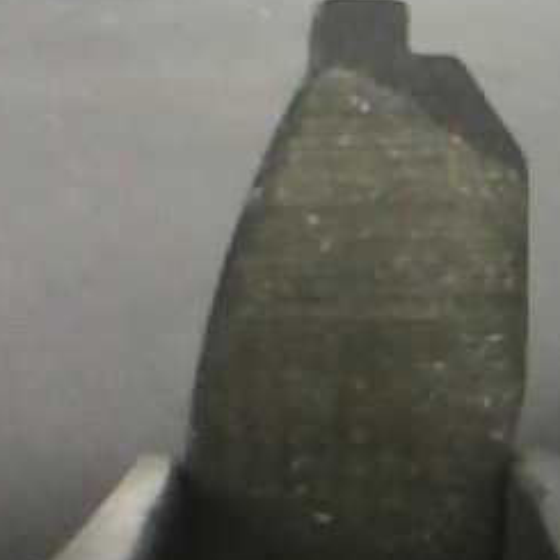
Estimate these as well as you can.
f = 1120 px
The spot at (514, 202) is 281mm above the table.
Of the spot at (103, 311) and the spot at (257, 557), the spot at (257, 557) is higher.
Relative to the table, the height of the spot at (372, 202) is 281mm.
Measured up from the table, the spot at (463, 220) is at 280mm.
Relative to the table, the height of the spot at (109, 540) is 258mm.
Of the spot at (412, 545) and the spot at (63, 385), the spot at (63, 385) is lower.
